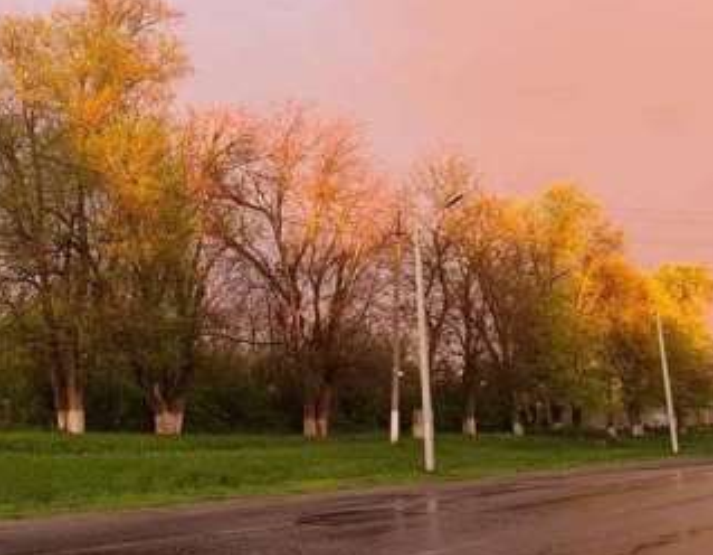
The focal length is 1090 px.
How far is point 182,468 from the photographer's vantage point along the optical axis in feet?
118

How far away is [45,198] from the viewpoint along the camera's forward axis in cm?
4621

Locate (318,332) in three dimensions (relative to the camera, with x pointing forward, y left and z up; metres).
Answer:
(58.24, 2.05, -2.77)

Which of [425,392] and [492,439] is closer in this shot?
[425,392]

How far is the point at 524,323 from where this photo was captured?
229ft

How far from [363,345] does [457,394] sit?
1830cm

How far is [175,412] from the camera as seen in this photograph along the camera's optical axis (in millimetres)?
51217

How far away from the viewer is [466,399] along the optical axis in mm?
75045

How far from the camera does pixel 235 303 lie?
181 feet

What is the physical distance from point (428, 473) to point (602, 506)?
15.5 m

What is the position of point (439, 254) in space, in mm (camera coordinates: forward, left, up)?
(68169, -5029, 1534)

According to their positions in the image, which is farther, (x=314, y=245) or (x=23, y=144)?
(x=314, y=245)

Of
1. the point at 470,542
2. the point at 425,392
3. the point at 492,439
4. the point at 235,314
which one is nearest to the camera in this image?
the point at 470,542

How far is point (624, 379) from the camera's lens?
81.0 meters

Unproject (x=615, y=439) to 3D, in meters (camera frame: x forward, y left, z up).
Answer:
(82.51, -18.59, -11.42)

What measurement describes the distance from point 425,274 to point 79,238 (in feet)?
86.0

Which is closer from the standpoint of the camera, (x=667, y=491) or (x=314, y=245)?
(x=667, y=491)

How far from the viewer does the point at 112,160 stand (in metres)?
45.5

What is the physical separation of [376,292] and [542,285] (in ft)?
52.4

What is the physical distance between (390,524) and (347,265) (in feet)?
121

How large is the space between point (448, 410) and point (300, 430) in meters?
18.5

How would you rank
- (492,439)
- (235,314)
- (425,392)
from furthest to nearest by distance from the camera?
(492,439)
(235,314)
(425,392)

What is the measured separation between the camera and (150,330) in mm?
46661
